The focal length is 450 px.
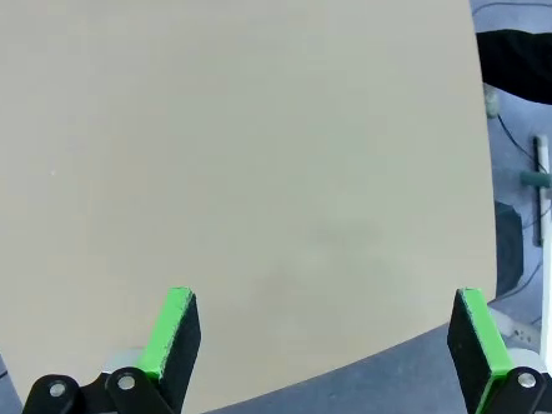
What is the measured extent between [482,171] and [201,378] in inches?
16.37

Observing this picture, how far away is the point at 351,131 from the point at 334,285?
6.48 inches

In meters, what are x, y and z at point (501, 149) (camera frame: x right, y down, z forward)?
(0.916, -0.229, 1.678)

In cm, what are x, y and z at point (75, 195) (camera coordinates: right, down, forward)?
(-18.1, -0.9, 38.3)

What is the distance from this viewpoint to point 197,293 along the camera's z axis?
0.432 meters

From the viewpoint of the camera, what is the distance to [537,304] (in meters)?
1.877

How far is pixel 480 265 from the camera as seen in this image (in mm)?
553

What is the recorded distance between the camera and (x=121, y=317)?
1.345 ft

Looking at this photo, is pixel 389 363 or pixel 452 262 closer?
pixel 452 262

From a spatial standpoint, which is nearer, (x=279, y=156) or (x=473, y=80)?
(x=279, y=156)

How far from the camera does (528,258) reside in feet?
5.947

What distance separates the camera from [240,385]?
0.460 metres

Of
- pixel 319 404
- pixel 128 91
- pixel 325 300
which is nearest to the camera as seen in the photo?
pixel 128 91

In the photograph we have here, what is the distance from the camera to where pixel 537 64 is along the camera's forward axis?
3.095 ft

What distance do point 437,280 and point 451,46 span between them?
288 millimetres

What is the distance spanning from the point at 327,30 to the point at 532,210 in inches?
68.48

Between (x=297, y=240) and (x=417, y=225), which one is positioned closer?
(x=297, y=240)

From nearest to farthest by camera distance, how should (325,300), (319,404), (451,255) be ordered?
(325,300) → (451,255) → (319,404)

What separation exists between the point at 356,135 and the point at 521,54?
0.810m

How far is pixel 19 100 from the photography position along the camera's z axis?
354 millimetres

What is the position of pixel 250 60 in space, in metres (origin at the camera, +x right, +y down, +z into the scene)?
(-0.026, -0.139, 0.418)

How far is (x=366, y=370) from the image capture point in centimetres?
161.7

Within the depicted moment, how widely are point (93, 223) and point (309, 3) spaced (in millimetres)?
301
